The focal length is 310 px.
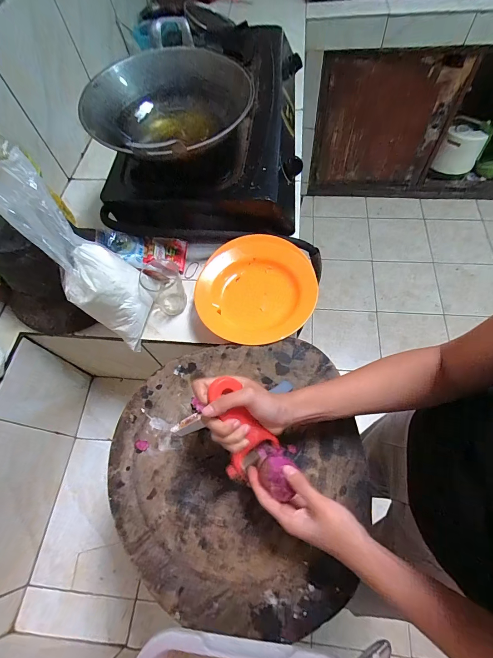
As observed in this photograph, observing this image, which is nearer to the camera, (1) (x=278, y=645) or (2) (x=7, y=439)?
(1) (x=278, y=645)

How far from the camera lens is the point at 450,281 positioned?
1.474 meters

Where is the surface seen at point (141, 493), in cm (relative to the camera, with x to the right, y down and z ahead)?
(-14.0, 22.0, 41.2)

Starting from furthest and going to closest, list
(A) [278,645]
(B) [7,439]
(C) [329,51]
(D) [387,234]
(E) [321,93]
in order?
(D) [387,234] → (E) [321,93] → (C) [329,51] → (B) [7,439] → (A) [278,645]

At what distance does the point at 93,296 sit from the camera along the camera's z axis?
0.489 metres

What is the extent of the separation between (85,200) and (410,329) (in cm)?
134.0

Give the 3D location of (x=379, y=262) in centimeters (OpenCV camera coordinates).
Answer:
(66.2, -32.9, 152.7)

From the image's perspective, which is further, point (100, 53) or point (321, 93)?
point (321, 93)

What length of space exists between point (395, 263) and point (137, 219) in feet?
4.352

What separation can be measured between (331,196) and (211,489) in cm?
173.1

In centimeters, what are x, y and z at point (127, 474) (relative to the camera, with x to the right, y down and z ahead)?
(-16.3, 19.9, 42.2)

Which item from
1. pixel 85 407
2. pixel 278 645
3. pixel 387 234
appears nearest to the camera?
pixel 278 645

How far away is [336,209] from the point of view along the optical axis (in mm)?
1713

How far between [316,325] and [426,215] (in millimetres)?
911

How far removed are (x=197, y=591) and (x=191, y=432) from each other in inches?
7.11

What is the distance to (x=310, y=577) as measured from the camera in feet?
1.188

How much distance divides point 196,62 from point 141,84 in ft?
0.373

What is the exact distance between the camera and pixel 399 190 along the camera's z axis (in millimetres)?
1671

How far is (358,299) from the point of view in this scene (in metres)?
1.451

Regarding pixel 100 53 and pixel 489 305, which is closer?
pixel 100 53

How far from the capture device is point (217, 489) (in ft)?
1.348

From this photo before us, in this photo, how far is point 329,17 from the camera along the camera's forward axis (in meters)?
1.096

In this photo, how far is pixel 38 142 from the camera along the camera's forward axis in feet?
2.242
